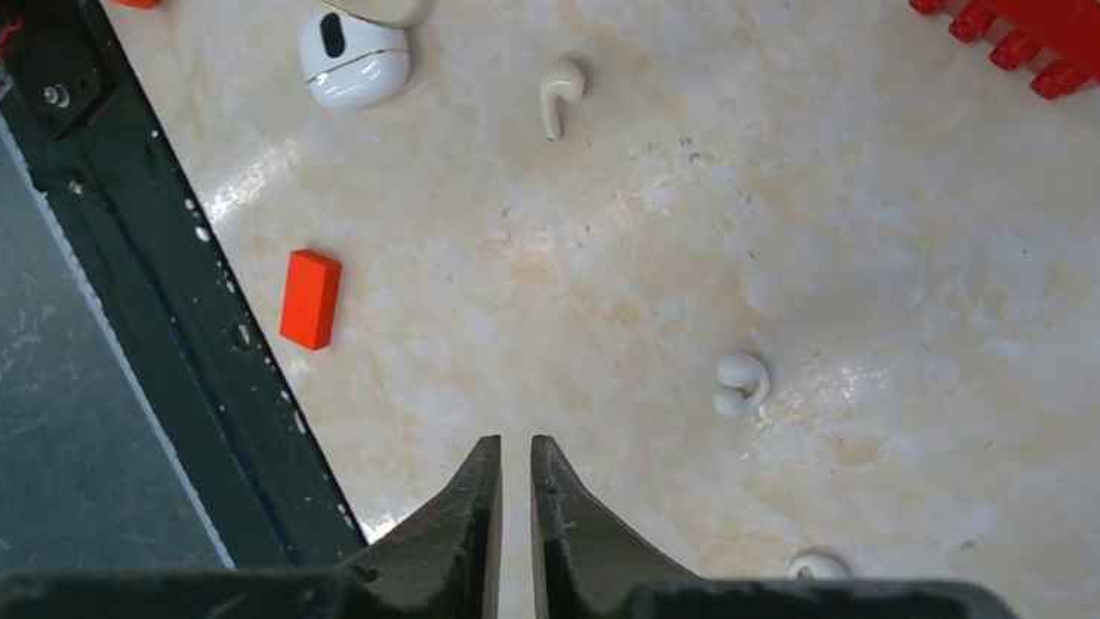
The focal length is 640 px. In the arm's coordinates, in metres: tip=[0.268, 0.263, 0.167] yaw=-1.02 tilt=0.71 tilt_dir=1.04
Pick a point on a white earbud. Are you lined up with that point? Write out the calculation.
White earbud: at (563, 85)
Where the gripper would land if lowered vertically: (650, 325)
Error right in the picture ≈ -0.040 m
Error up in the picture ≈ 0.101 m
Picture right, in the arm's axes = (cos(yaw), sin(yaw)) = (cos(-1.02), sin(-1.02)) = (0.523, -0.852)
Picture up, in the arm's axes = (-sin(yaw), cos(yaw)) = (0.852, 0.523)
Move = error right × picture right + error up × picture up = -0.040 × (0.523, -0.852) + 0.101 × (0.852, 0.523) = (0.065, 0.087) m
Goal = tip + move = (0.268, 0.263) + (0.065, 0.087) = (0.333, 0.350) m
Length of the move = √(0.065² + 0.087²) = 0.109 m
Lined up (within 0.02 m)? 0.109 ≥ 0.02, so no
